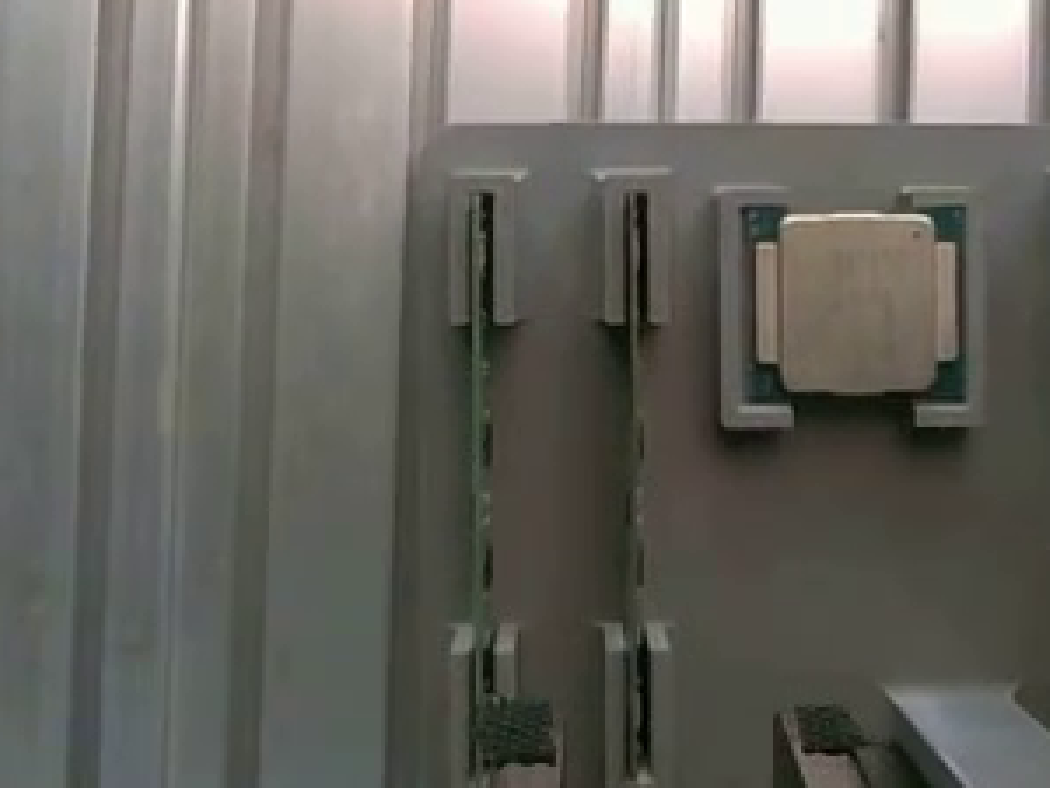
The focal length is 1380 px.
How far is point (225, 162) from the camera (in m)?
0.348
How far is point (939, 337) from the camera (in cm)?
33.3
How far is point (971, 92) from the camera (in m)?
0.356
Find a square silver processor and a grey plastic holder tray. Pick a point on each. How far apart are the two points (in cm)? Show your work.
Square silver processor: at (859, 274), depth ≈ 33.2 cm
Grey plastic holder tray: at (841, 555), depth ≈ 34.3 cm
Gap in the image plane ≈ 7.0 cm
Depth gap = 34.3 − 33.2 = 1.1 cm
Straight-line distance = √(gap in the image plane² + depth gap²) = √(7.0² + 1.1²) = 7.1 cm
